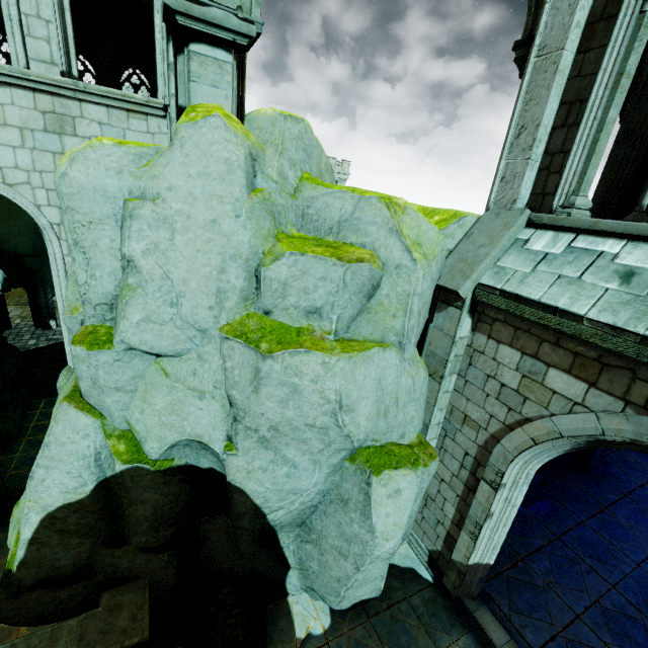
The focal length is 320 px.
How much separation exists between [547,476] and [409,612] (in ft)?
21.3

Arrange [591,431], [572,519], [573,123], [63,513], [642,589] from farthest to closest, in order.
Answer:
[572,519] → [642,589] → [63,513] → [573,123] → [591,431]

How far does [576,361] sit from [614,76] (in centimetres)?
402

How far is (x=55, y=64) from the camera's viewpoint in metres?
7.40

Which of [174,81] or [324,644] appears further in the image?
[324,644]

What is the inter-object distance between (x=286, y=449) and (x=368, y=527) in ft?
5.30

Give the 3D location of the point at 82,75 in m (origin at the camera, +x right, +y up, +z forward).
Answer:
(-14.18, 14.60, 19.03)

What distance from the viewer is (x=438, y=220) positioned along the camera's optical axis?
6.30 m

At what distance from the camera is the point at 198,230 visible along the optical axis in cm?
465

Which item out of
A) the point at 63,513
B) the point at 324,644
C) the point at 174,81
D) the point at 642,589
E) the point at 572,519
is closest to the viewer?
the point at 174,81

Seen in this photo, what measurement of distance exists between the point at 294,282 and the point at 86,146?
336 centimetres

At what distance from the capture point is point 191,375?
16.9 ft

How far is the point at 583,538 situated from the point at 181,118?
12.6m

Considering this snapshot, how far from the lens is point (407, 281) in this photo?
5035mm

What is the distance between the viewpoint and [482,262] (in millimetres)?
5504

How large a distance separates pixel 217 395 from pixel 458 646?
6463 mm

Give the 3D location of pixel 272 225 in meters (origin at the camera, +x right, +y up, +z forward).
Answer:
(-0.79, 1.52, 4.98)

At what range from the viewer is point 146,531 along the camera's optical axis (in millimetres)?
5566

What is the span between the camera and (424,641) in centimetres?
602

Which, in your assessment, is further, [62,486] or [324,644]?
[324,644]

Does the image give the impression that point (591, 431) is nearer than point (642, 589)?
Yes

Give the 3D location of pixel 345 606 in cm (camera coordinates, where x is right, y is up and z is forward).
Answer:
(38, -489, 559)

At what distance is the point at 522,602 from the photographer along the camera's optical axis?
6688 millimetres
